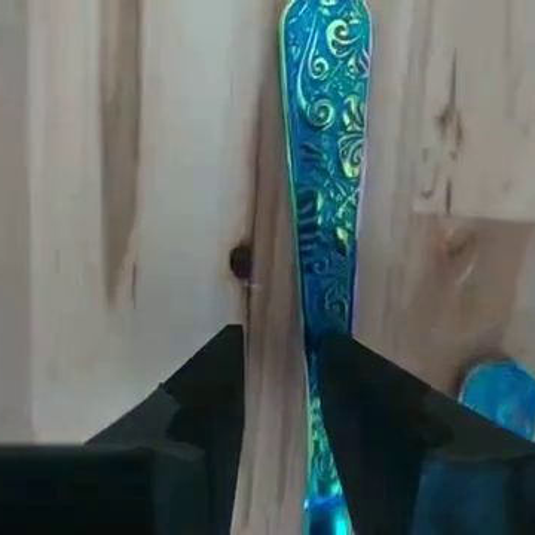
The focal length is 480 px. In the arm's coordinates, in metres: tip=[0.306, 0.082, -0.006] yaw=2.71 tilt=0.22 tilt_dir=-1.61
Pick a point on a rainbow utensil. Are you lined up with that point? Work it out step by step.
Rainbow utensil: at (324, 24)
Where the gripper would land: (285, 343)
Offset right in the image ≈ 0.007 m
Offset up in the image ≈ 0.069 m
Image right, in the arm's axes = (cos(yaw), sin(yaw)) = (cos(2.71), sin(2.71)) = (-0.908, 0.418)
Image up, in the arm's axes = (-sin(yaw), cos(yaw)) = (-0.418, -0.908)
Move = offset right × image right + offset up × image up = 0.007 × (-0.908, 0.418) + 0.069 × (-0.418, -0.908) = (-0.035, -0.060) m
Target = tip + move = (0.306, 0.082) + (-0.035, -0.060) = (0.271, 0.022) m
Length of the move = √((-0.035)² + (-0.060)²) = 0.069 m
Lined up (within 0.02 m)? 0.069 ≥ 0.02, so no
